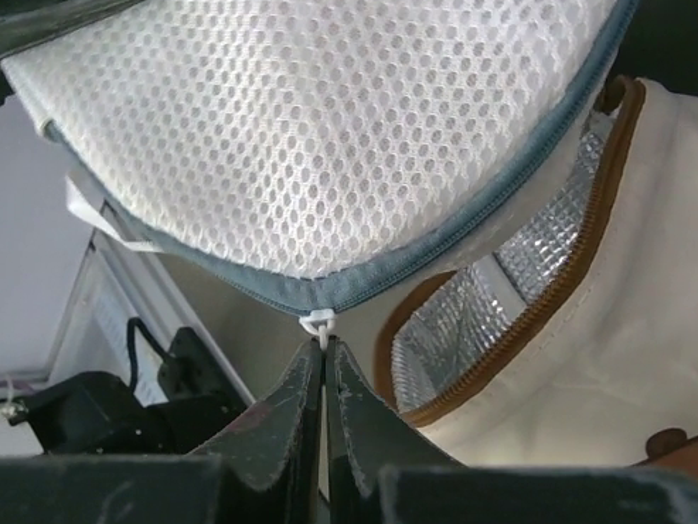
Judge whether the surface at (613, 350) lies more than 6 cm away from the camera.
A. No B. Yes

B.

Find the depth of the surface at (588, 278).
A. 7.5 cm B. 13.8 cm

B.

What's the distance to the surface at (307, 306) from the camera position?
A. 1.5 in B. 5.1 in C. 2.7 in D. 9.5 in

B.

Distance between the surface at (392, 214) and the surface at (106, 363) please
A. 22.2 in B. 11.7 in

A.

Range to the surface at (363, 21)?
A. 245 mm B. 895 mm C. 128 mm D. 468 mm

C.

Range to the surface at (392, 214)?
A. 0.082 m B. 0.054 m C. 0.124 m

C.

